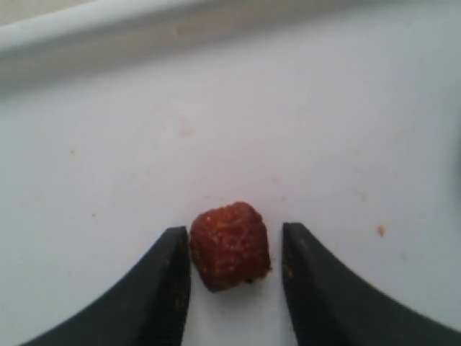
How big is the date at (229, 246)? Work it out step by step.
True size ~ 2.2 cm
Edges: (218, 207), (240, 283)
Apparent size = sqrt((240 - 218)**2 + (283 - 207)**2) = 79 px
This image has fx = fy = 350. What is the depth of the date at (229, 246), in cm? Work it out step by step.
Distance = focal length * true size / apparent size = 350 * 2.2 / 79 = 9.7 cm
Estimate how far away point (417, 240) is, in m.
0.123
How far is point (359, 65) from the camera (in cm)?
10.8
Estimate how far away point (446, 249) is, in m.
0.123
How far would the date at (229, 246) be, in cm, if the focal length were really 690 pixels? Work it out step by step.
Distance = focal length * true size / apparent size = 690 * 2.2 / 79 = 19.2 cm
